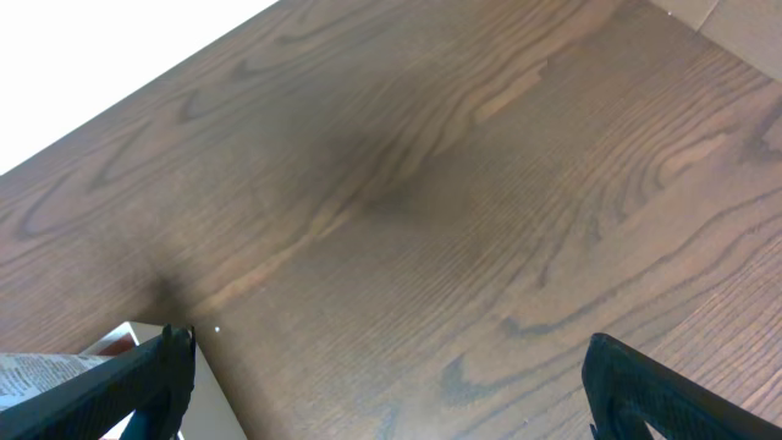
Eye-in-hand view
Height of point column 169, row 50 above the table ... 2.0 cm
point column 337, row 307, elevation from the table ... 0.0 cm
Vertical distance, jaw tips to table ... 29.8 cm
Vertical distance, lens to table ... 39.8 cm
